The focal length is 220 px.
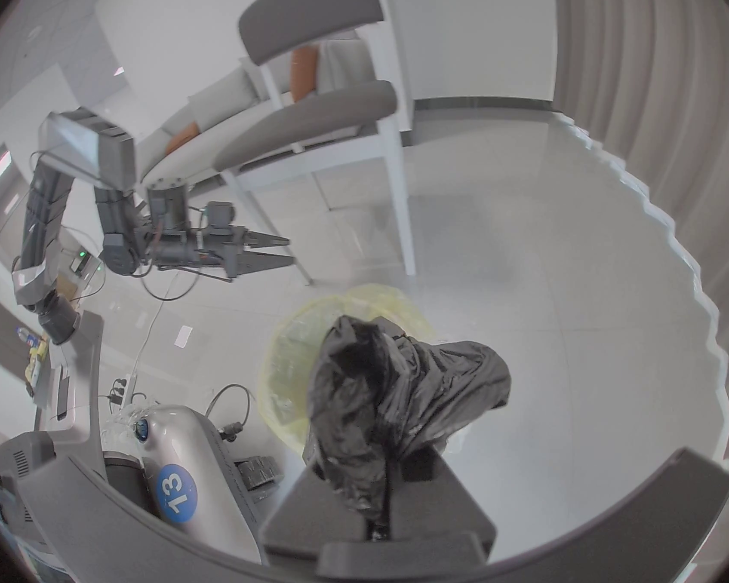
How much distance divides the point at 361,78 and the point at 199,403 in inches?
60.20

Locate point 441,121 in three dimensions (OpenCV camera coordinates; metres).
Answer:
(0.526, -1.177, 1.250)

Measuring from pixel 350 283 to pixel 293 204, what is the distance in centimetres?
62.5

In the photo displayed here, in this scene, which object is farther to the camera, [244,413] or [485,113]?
[485,113]

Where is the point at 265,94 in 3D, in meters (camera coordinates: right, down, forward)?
(-0.723, -1.379, 1.173)

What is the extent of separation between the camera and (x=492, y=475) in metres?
0.33

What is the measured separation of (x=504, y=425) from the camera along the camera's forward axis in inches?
14.85

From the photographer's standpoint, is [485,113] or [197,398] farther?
[485,113]

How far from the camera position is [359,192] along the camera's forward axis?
3.103 feet

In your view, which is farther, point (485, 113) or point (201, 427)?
point (485, 113)

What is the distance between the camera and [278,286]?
29.45 inches

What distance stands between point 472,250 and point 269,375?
2.050 ft

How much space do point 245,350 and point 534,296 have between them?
84.3cm

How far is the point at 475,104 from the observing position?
1286 millimetres

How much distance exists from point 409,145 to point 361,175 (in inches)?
14.55

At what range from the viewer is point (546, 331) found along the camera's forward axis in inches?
17.59

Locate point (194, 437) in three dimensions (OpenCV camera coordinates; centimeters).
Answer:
(-28.4, 24.5, 28.0)

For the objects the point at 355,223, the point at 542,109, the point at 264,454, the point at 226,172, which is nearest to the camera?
the point at 226,172

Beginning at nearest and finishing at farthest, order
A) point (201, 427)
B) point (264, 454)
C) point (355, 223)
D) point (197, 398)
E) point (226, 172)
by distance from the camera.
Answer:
point (201, 427) → point (226, 172) → point (264, 454) → point (197, 398) → point (355, 223)

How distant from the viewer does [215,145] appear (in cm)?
119.2

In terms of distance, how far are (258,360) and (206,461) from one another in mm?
367

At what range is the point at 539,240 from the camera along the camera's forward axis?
0.58m

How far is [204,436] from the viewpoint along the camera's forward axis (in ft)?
0.97
